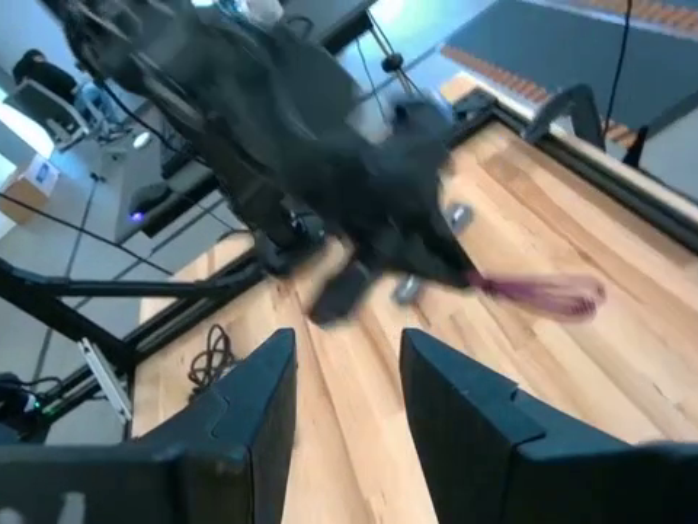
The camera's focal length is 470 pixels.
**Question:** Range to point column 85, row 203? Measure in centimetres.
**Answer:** 419.5 centimetres.

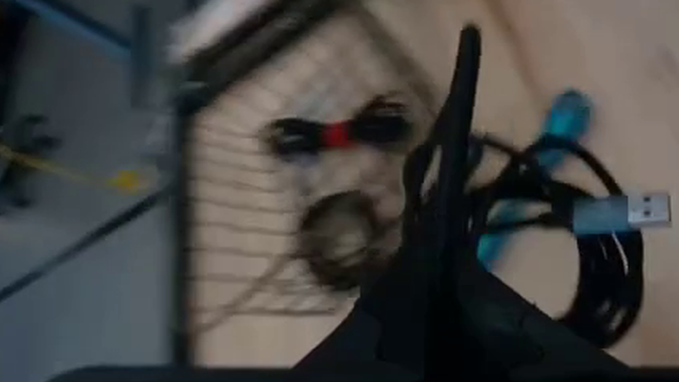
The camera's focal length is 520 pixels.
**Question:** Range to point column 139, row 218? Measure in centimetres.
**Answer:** 244.3 centimetres.

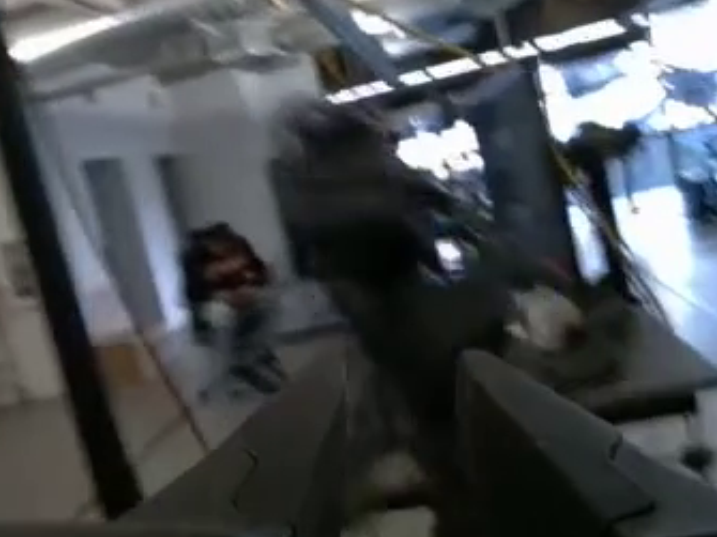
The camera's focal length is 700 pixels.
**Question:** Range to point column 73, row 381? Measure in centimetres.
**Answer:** 73.1 centimetres.

